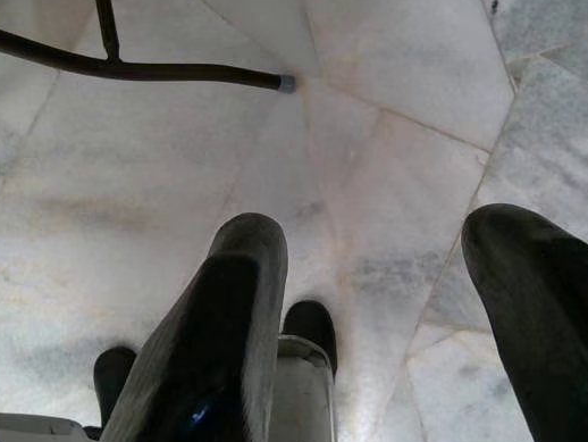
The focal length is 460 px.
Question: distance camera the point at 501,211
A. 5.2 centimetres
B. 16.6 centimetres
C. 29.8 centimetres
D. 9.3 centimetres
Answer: D

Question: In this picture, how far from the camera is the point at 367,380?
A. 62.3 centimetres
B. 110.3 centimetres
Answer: A

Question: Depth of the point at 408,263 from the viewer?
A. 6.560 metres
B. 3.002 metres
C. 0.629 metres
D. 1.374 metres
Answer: C

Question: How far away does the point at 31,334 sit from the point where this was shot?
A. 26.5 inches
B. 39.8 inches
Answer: A

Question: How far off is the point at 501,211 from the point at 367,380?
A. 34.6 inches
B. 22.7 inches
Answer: B

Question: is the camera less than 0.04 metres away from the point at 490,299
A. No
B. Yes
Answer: A

